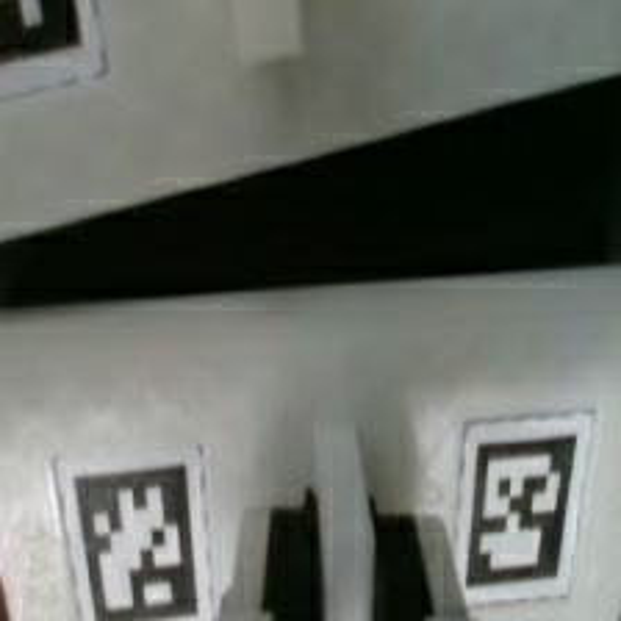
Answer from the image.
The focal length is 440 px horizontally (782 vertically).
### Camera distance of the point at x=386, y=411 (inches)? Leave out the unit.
2.9

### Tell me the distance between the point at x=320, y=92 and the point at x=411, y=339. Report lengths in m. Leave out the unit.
0.027

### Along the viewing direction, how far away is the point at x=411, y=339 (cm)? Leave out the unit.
7.3

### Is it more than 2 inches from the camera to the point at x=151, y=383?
Yep.

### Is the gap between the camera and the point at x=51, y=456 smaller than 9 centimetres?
Yep.

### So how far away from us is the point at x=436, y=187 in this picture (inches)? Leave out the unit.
3.3

